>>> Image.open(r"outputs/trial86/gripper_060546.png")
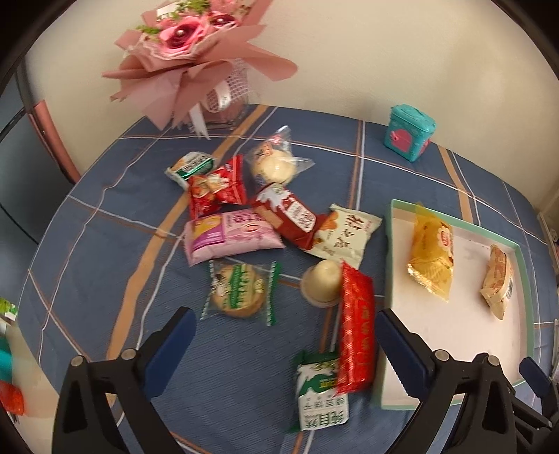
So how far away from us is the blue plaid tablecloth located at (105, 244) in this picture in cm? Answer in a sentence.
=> The blue plaid tablecloth located at (105, 244) sits 24.5 cm from the camera.
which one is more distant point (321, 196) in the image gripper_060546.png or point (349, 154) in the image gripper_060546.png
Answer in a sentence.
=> Depth comparison of point (321, 196) in the image gripper_060546.png and point (349, 154) in the image gripper_060546.png: the farther is point (349, 154) in the image gripper_060546.png.
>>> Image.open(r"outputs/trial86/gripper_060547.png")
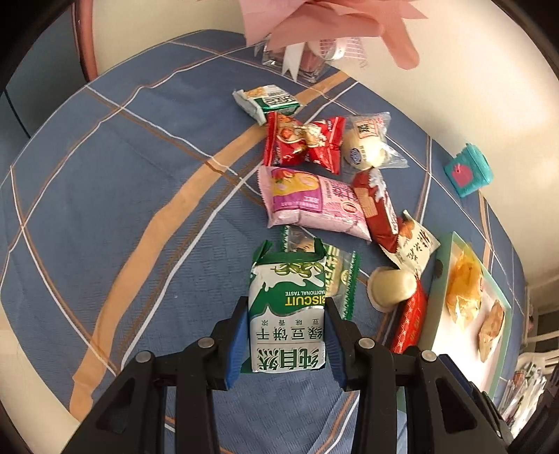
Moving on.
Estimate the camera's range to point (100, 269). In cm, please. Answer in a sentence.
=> The picture puts point (100, 269) at a depth of 13.7 cm.
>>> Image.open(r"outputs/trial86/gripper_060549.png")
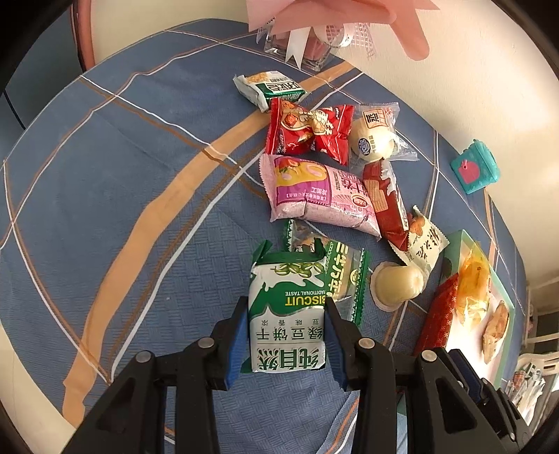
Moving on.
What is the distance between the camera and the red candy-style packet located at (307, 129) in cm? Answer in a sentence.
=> From the look of it, the red candy-style packet located at (307, 129) is 17.5 cm from the camera.
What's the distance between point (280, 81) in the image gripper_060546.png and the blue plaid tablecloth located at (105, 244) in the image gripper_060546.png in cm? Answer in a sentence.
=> From point (280, 81) in the image gripper_060546.png to the blue plaid tablecloth located at (105, 244) in the image gripper_060546.png it is 47.0 cm.
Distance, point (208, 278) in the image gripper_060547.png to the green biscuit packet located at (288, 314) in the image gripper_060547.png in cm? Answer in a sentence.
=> The distance from point (208, 278) in the image gripper_060547.png to the green biscuit packet located at (288, 314) in the image gripper_060547.png is 8.5 cm.
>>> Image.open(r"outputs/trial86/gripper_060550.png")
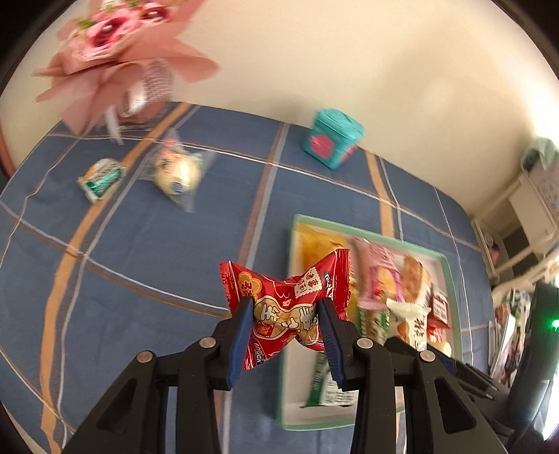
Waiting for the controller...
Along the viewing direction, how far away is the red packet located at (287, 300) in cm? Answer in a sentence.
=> From the look of it, the red packet located at (287, 300) is 11.5 cm from the camera.
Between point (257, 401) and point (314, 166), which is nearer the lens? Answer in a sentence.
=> Point (314, 166) and point (257, 401) differ in depth, and the closer of them is point (257, 401).
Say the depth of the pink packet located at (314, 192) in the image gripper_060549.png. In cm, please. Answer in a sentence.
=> From where the picture was taken, the pink packet located at (314, 192) in the image gripper_060549.png is about 14.6 cm away.
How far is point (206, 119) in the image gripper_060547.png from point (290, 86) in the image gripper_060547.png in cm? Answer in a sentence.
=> Point (290, 86) in the image gripper_060547.png lies at a distance from point (206, 119) in the image gripper_060547.png of about 15.6 cm.
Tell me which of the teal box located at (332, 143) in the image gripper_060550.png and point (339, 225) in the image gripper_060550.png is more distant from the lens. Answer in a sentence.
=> Between point (339, 225) in the image gripper_060550.png and the teal box located at (332, 143) in the image gripper_060550.png, the one that lies farther from the camera is the teal box located at (332, 143) in the image gripper_060550.png.
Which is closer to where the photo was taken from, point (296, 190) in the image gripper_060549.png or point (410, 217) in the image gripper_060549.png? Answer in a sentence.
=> Of point (296, 190) in the image gripper_060549.png and point (410, 217) in the image gripper_060549.png, the shallower in depth is point (296, 190) in the image gripper_060549.png.
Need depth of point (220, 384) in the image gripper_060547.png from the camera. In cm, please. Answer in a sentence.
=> From where the picture was taken, point (220, 384) in the image gripper_060547.png is about 6.2 cm away.
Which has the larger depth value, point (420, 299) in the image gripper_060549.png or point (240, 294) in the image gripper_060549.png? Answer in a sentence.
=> Between point (420, 299) in the image gripper_060549.png and point (240, 294) in the image gripper_060549.png, the more distant from the lens is point (420, 299) in the image gripper_060549.png.
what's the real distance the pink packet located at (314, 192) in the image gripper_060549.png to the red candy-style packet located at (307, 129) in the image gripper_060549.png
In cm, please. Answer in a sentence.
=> The red candy-style packet located at (307, 129) in the image gripper_060549.png lies at a distance from the pink packet located at (314, 192) in the image gripper_060549.png of about 7.4 cm.
